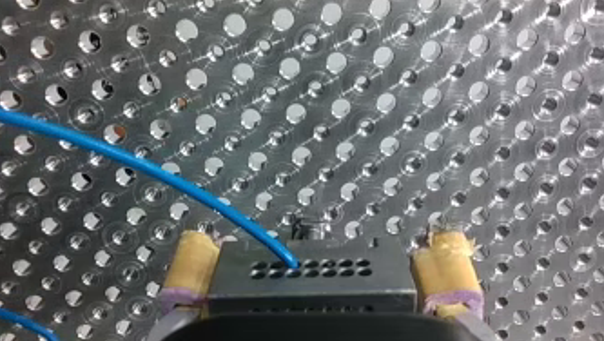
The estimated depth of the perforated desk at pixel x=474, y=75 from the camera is 232 mm.
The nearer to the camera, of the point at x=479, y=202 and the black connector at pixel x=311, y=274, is the black connector at pixel x=311, y=274.
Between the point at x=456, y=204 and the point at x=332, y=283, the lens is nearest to the point at x=332, y=283.
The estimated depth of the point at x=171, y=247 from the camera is 262 mm.
